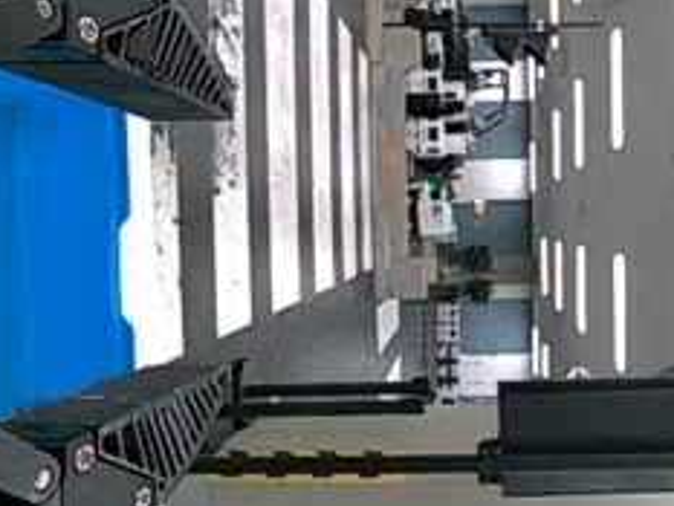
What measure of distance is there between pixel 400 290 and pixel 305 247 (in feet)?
10.371

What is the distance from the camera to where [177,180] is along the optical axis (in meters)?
2.494

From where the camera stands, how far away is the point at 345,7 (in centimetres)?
549.0

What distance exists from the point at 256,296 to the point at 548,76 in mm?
8110

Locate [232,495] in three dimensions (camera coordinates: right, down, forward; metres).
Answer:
(-0.396, 0.954, 2.564)

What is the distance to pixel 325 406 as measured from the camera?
2.489 m

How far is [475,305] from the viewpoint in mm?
10867

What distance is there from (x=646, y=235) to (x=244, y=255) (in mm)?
3762

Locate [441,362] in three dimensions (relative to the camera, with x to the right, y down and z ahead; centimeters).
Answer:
(186.1, 195.2, 1099.7)

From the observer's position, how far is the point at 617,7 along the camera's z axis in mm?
5919

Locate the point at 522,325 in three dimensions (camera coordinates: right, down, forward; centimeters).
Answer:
(325.2, 127.6, 1066.9)

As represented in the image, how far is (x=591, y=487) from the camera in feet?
5.578

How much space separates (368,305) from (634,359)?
8.745 ft

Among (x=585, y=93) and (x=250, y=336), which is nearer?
(x=250, y=336)

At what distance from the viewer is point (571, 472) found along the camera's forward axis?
1666 mm

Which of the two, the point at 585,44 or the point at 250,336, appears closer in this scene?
the point at 250,336

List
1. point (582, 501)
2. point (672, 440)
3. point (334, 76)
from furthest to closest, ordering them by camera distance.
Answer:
point (334, 76), point (582, 501), point (672, 440)

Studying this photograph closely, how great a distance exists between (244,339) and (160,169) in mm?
1039

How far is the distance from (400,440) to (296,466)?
87.1 cm

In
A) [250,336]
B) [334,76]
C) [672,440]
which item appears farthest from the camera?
[334,76]

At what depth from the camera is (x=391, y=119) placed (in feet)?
23.126

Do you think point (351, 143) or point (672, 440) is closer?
point (672, 440)

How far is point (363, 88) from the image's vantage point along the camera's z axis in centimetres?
624.2
